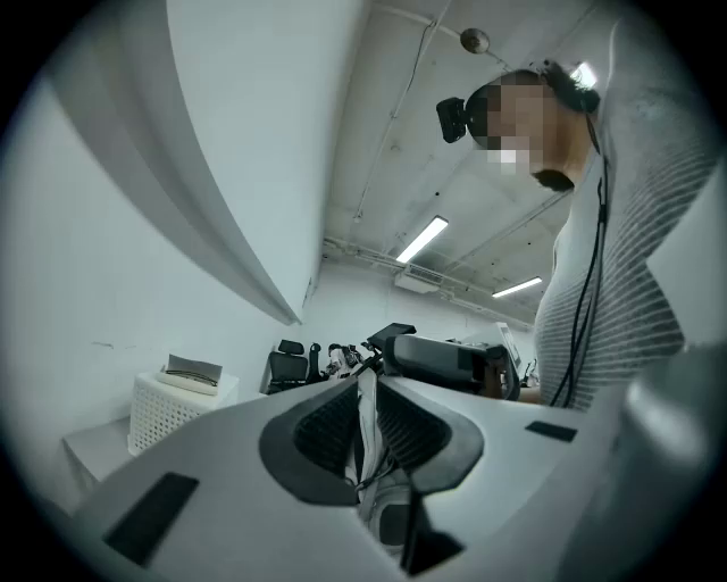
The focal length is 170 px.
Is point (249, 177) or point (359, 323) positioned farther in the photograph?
point (359, 323)

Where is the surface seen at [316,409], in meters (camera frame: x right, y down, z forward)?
(-0.021, 0.054, 0.067)

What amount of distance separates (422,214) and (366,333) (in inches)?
109.20

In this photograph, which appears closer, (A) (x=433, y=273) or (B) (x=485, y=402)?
(B) (x=485, y=402)

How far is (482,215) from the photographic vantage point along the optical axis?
2281 millimetres

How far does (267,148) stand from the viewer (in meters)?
0.470

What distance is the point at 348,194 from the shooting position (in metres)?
2.315

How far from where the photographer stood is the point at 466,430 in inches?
1.93

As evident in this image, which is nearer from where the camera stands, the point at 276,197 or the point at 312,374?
the point at 276,197

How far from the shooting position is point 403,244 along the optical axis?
11.050 ft

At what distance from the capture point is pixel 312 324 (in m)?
3.760

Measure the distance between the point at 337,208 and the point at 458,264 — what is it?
2803 mm

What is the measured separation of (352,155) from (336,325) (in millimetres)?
3266

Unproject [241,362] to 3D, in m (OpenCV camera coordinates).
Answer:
(-0.999, 0.572, 1.160)

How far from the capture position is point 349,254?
141.03 inches

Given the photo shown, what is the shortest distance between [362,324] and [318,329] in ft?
3.387

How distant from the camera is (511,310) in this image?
14.067 feet
